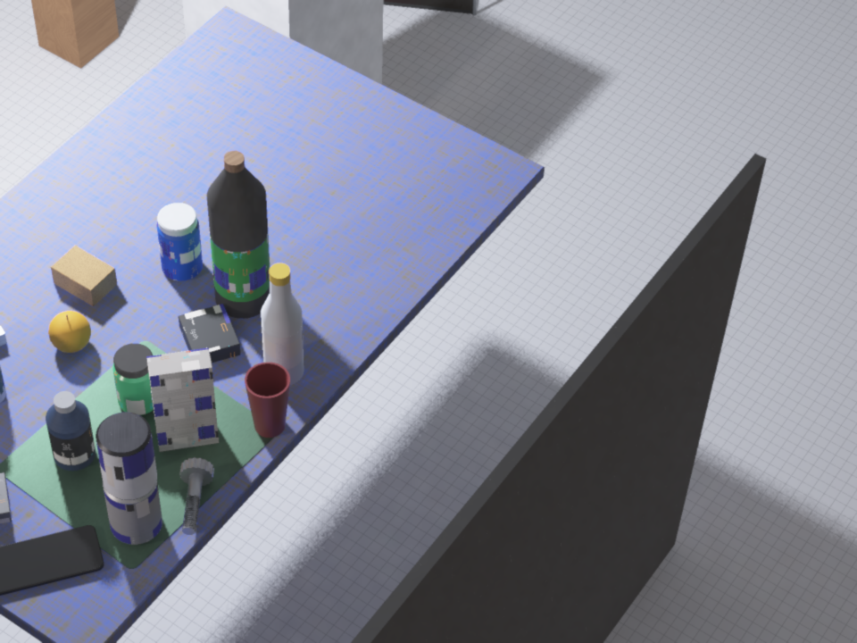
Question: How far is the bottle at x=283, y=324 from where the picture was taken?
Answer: 279 cm

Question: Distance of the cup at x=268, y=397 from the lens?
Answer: 274 cm

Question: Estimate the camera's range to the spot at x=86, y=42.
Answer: 449 cm

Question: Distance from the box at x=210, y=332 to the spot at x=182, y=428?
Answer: 20 cm

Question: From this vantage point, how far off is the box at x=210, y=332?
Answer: 292 cm

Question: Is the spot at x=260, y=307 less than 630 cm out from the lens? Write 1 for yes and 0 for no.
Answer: 1

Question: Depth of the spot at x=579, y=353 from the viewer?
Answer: 403 cm

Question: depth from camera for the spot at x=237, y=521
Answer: 373 cm

